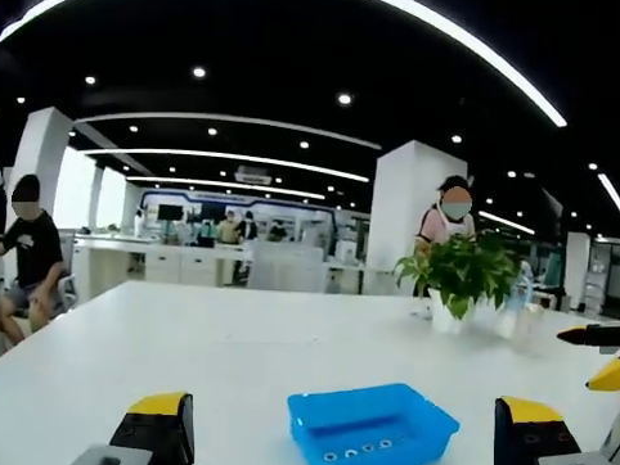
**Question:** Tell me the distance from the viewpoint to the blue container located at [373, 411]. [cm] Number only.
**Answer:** 29.2

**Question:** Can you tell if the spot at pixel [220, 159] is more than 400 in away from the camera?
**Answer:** no

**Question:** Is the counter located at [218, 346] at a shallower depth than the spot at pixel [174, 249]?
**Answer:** yes

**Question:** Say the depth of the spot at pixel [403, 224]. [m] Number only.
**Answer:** 3.107

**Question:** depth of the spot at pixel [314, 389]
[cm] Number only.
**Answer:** 38.0

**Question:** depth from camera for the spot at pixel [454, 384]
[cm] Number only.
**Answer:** 39.1

